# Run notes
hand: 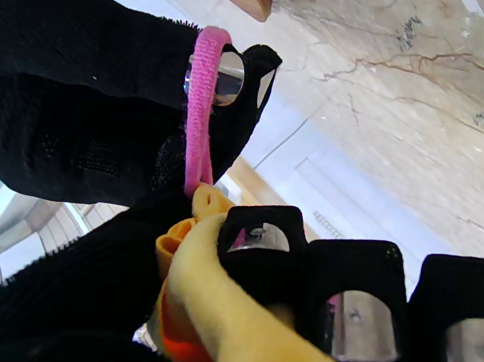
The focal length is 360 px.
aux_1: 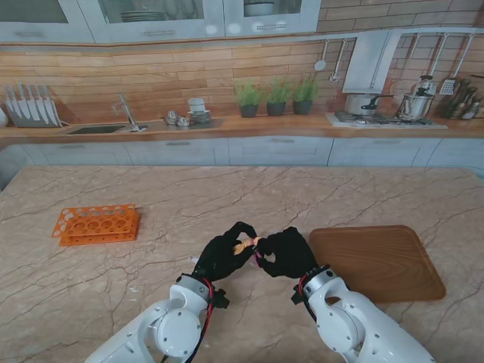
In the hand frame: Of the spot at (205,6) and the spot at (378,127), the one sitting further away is the spot at (205,6).
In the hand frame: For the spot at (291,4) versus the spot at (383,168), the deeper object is the spot at (383,168).
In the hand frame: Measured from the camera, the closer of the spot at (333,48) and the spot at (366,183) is the spot at (333,48).
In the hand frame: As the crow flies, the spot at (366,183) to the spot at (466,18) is 0.405m.
